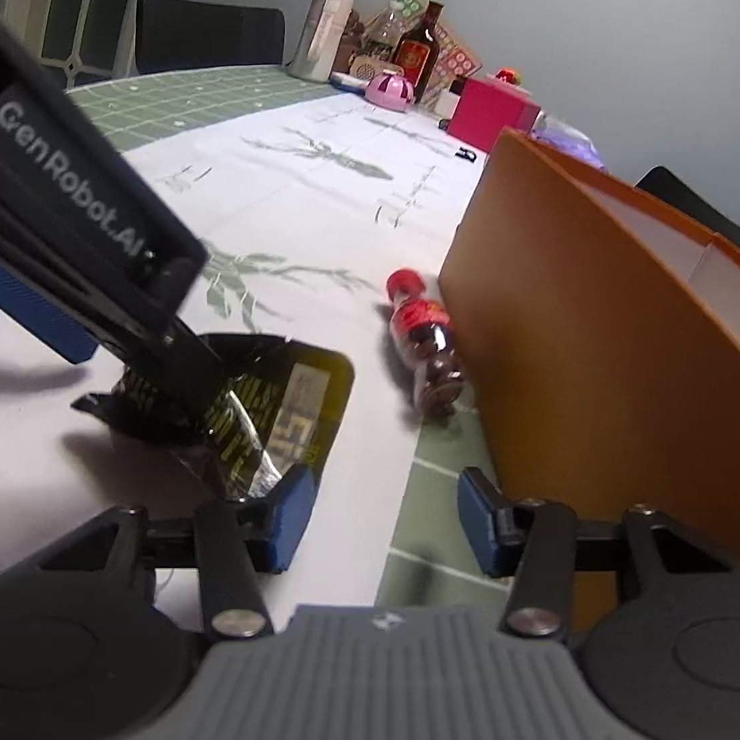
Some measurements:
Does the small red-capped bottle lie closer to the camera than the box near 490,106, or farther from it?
closer
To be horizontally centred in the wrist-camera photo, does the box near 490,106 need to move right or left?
left
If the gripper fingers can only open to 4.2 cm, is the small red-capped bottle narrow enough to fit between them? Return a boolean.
true
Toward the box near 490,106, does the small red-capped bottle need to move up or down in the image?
up
